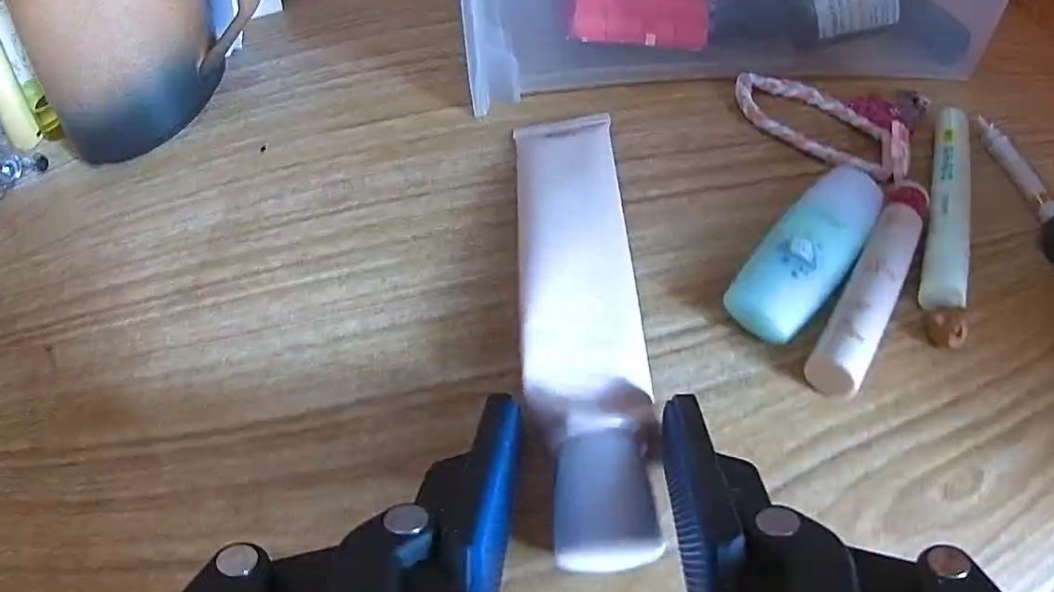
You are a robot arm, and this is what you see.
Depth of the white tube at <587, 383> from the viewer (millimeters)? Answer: 121 mm
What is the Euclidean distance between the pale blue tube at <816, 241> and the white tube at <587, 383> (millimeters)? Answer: 78 mm
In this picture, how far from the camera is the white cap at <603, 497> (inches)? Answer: 4.1 in
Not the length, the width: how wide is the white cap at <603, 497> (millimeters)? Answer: 19 mm
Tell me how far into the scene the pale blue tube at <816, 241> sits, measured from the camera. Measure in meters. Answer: 0.152 m
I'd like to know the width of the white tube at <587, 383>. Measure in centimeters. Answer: 2.8 cm
